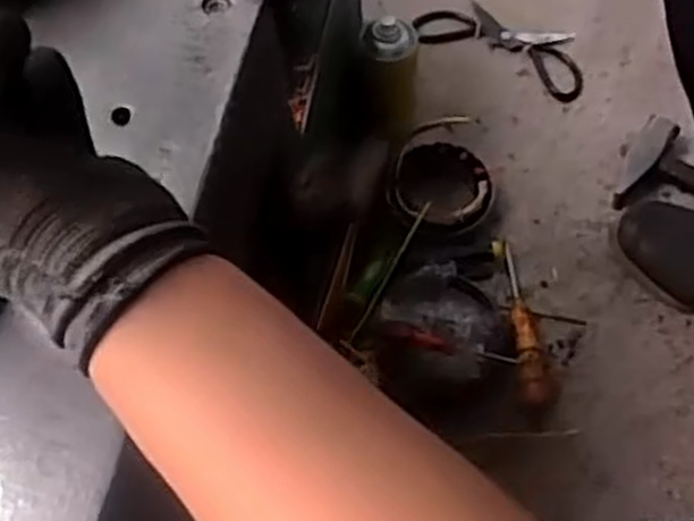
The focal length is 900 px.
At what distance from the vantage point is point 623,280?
37.65 inches

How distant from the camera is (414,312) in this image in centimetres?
91.2

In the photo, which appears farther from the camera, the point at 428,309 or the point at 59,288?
the point at 428,309

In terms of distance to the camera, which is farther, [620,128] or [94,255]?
[620,128]

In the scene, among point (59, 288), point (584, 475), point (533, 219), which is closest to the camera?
point (59, 288)

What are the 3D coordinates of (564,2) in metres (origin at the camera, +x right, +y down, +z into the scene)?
(0.293, -0.347, 1.182)

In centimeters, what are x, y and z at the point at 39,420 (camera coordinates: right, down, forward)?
(-14.9, 7.6, 45.5)

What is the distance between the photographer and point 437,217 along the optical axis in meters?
0.953

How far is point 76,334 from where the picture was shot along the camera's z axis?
0.323m

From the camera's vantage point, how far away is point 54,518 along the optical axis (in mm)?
431

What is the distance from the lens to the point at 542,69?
1.098 metres

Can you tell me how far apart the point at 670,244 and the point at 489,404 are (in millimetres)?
245

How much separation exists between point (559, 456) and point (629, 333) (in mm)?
153

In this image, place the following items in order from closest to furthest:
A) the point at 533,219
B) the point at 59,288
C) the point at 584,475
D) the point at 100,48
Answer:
1. the point at 59,288
2. the point at 100,48
3. the point at 584,475
4. the point at 533,219

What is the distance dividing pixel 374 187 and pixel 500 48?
0.902 feet

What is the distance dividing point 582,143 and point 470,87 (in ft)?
0.501

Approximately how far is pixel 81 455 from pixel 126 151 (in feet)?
0.587

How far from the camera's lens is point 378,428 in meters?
0.324

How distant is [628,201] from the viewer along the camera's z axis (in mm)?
978

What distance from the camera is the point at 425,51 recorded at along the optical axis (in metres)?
1.118

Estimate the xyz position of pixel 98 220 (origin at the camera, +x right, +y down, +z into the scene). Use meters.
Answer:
(-0.089, -0.015, 0.327)

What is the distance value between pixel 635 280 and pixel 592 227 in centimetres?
7.3

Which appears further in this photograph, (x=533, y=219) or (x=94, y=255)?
(x=533, y=219)
